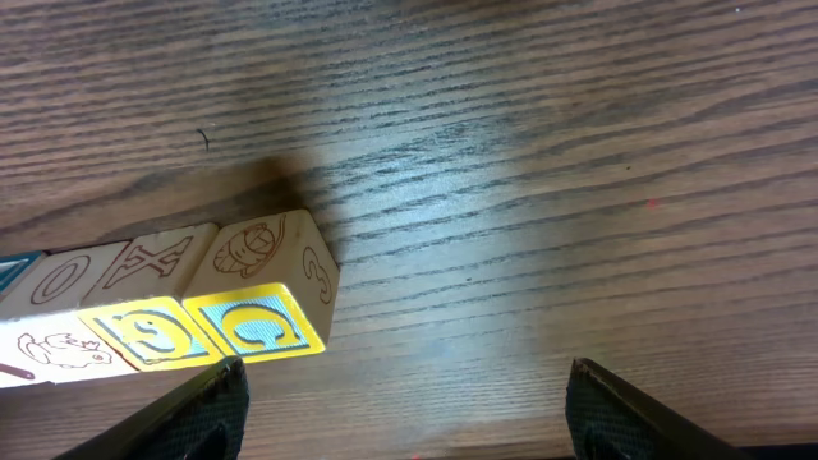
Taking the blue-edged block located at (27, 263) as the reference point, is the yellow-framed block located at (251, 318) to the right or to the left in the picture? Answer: Right
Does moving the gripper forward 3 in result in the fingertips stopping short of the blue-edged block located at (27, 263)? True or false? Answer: False
